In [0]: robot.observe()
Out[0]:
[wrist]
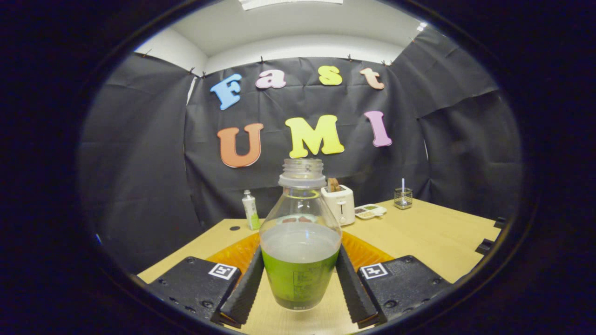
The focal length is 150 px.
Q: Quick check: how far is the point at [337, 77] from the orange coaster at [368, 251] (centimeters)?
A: 122.7 cm.
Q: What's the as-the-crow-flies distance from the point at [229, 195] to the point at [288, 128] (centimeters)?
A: 59.2 cm.
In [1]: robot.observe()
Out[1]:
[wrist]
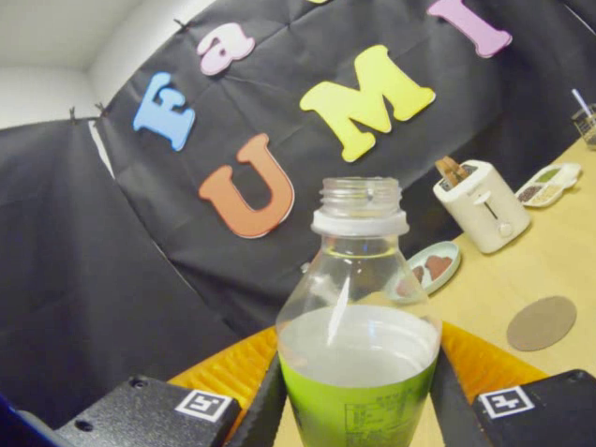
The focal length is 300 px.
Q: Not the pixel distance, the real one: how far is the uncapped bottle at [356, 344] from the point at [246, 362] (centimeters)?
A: 5.0 cm.
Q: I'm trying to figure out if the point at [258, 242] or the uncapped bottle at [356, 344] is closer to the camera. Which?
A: The uncapped bottle at [356, 344].
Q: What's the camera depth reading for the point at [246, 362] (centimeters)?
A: 11.2 cm.
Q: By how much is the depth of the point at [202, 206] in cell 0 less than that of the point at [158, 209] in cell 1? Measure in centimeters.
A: 21.2 cm.
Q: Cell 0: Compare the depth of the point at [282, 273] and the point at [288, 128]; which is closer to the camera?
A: The point at [282, 273].
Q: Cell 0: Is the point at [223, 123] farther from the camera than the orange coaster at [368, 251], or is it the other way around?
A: The point at [223, 123].
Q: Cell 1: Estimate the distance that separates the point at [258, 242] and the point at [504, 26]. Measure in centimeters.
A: 114.9 cm.
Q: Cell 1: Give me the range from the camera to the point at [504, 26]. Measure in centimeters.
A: 57.7 cm.
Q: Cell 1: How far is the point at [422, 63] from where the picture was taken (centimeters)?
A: 70.5 cm.
